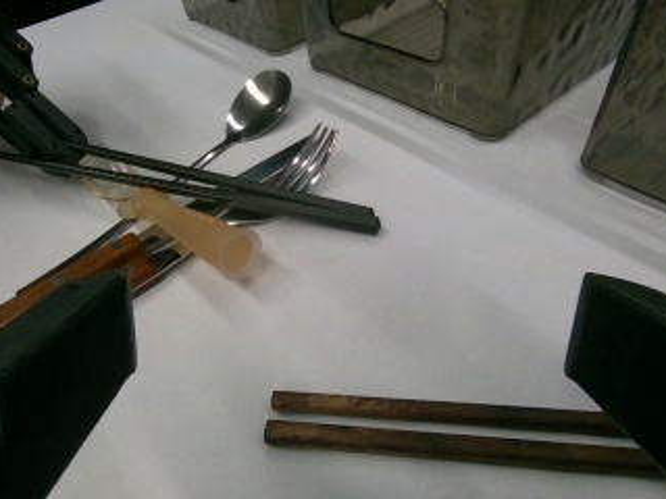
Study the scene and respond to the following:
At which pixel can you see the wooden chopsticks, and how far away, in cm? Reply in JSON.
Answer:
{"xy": [444, 441], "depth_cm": 13.2}

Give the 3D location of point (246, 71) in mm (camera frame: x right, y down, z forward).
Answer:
(-62, -127, 319)

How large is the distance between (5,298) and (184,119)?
148 millimetres

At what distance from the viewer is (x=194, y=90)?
0.309 meters

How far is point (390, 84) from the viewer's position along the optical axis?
25.9 centimetres

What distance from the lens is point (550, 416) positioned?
135mm

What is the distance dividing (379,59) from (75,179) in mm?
186

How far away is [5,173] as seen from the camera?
26.6 cm

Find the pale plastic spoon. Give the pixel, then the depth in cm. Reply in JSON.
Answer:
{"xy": [194, 240], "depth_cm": 17.5}

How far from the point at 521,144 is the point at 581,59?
0.062 metres

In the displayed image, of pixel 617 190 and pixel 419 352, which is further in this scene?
pixel 617 190

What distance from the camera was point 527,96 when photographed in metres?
0.225

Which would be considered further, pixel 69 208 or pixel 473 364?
pixel 69 208

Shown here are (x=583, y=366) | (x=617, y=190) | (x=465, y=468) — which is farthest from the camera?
(x=617, y=190)

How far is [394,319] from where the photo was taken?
6.51 inches

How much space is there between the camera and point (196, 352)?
164 mm

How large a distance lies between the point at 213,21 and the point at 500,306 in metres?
0.339

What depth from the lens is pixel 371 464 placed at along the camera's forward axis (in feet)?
0.433

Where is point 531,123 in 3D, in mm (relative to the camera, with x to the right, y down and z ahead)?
(101, -64, 237)
